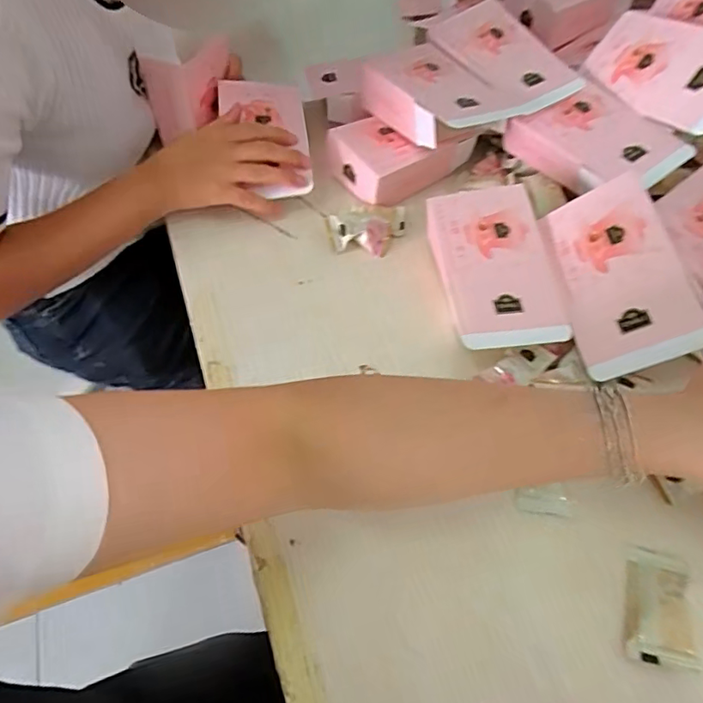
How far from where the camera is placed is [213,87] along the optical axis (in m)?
0.584

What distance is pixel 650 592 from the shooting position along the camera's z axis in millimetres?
303

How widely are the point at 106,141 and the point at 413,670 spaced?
0.488 meters

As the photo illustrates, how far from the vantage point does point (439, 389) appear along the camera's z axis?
0.900 ft

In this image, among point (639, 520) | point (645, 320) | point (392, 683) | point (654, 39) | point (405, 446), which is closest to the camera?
point (405, 446)

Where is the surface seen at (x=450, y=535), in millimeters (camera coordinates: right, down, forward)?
(64, 119, 337)

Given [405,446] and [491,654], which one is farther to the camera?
[491,654]

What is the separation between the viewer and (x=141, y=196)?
0.495 m

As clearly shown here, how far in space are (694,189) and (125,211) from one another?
0.504 m

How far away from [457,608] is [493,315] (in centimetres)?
20.8

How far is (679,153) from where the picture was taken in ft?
1.511

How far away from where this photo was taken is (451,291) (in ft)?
1.404

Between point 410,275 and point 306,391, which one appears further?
point 410,275

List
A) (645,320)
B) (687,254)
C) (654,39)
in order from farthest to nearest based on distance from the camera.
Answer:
1. (654,39)
2. (687,254)
3. (645,320)

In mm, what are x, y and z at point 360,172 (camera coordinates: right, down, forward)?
(10, -178, 536)

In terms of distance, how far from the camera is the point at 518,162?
22.07 inches

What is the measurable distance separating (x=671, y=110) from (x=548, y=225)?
176 millimetres

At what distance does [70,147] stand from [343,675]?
0.476 m

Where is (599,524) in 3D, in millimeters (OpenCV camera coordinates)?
(162, 113, 336)

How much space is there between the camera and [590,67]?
0.539 meters

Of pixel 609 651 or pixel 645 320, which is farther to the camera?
pixel 645 320

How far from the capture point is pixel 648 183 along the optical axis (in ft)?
1.490

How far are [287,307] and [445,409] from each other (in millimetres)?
233
